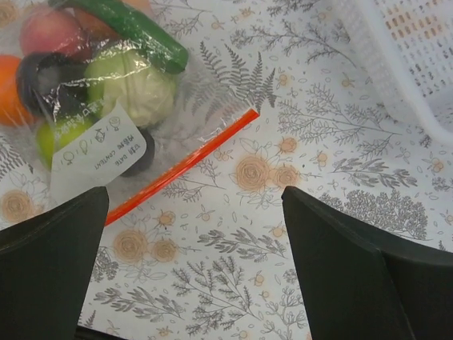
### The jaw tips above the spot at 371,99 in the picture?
No.

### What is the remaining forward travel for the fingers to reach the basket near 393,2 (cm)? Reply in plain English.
Depth-wise, along the approach, the basket near 393,2 lies in front of the fingers by 31.6 centimeters.

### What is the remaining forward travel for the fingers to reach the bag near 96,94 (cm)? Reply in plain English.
Depth-wise, along the approach, the bag near 96,94 lies in front of the fingers by 15.2 centimeters.

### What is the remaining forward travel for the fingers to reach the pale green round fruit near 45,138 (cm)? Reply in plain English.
Depth-wise, along the approach, the pale green round fruit near 45,138 lies in front of the fingers by 12.5 centimeters.

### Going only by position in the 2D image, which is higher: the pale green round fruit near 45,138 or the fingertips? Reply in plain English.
In the 2D image, the pale green round fruit near 45,138 appears higher than the fingertips.

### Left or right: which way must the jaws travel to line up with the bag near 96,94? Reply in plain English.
From the hand's current position, the bag near 96,94 is to the left.

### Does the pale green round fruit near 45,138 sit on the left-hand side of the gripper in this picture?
Yes.

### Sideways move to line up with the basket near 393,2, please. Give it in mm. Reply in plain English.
Centering the tool tip on the basket near 393,2 calls for a sideways translation of 246 millimeters right.

